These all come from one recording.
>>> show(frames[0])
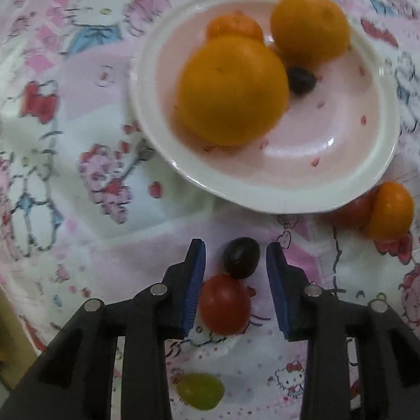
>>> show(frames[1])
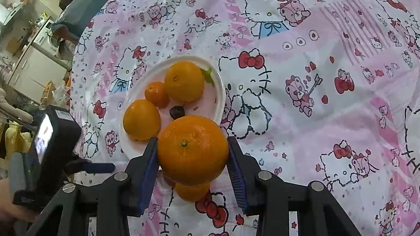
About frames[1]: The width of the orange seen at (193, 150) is 4.0 centimeters.
